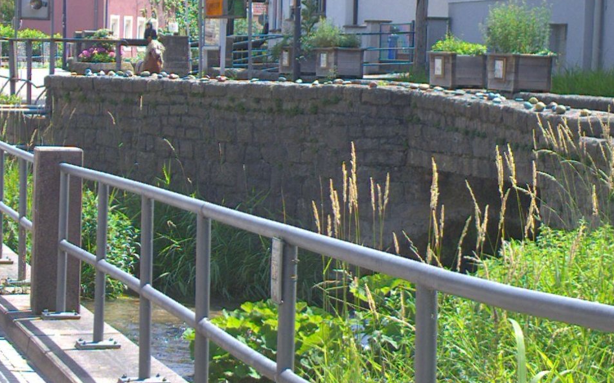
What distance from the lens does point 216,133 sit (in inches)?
925

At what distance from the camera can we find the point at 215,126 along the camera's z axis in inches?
925

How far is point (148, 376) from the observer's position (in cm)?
1162

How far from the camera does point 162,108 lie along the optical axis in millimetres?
24278

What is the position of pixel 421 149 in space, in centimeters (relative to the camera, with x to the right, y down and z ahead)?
(111, -40, 2141)

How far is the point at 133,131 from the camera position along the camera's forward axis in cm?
2481

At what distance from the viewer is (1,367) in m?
12.6

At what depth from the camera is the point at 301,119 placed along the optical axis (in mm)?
22417

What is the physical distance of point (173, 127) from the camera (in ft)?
79.0

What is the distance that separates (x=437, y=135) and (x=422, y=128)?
34 cm

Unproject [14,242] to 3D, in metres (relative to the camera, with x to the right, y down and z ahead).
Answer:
(-2.43, 0.42, 18.37)

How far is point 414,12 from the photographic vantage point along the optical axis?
5238cm

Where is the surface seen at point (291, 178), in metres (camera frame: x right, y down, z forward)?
(-0.16, -0.13, 22.54)
